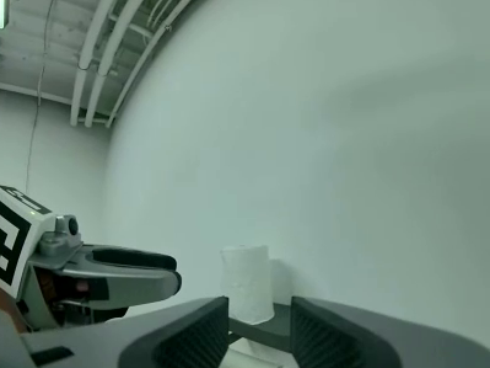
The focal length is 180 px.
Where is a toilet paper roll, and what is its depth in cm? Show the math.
Location: (247, 284)
Opposite edges: (222, 286), (270, 283)
Size in pixels = sqrt((270 - 222)**2 + (286 - 283)**2) = 48 px
Real size ~ 6.5 cm
Depth = focal length * real size / size in pixels = 180 * 6.5 / 48 = 24.4 cm
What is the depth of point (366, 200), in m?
0.216
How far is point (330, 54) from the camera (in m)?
0.254
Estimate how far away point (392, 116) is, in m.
0.198
